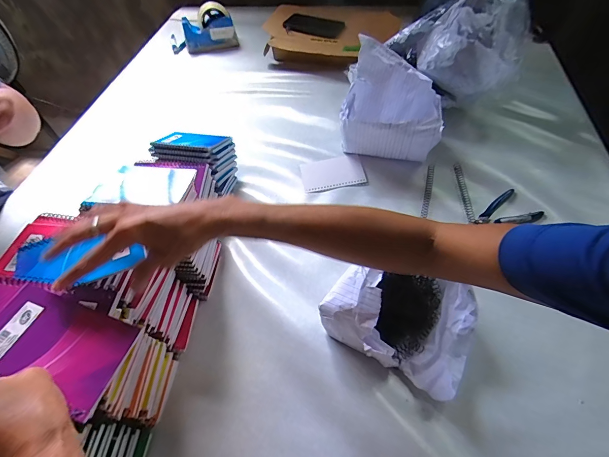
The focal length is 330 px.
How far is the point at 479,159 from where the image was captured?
2.295 feet

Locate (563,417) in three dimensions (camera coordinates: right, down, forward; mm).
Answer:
(333, 243, 419)

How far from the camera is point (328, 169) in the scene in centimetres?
70.7

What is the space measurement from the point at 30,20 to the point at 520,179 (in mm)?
2347

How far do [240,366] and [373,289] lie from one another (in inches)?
9.29

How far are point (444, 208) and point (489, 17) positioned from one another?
1.270 feet

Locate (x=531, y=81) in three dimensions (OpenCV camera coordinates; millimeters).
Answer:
(592, -383, 849)

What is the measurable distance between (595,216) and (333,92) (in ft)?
2.129

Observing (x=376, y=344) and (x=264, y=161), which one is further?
(x=264, y=161)

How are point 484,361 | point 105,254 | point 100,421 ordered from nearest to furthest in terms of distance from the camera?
1. point 105,254
2. point 100,421
3. point 484,361

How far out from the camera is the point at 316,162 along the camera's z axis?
0.708 metres

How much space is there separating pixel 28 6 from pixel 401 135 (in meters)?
2.083

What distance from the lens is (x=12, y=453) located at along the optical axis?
19.9cm

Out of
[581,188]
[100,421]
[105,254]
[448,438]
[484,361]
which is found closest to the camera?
[105,254]

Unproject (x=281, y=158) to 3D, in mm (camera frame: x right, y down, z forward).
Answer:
(-51, -160, 742)

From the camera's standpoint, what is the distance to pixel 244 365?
48.2 centimetres

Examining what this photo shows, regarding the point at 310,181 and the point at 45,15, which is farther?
the point at 45,15

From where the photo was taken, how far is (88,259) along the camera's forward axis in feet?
0.953

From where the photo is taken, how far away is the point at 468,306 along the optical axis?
17.51 inches

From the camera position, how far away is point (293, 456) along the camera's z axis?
412 mm

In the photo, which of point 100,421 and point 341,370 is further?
point 341,370

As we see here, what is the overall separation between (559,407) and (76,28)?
2.291 metres

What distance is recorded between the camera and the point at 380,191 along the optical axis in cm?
67.7
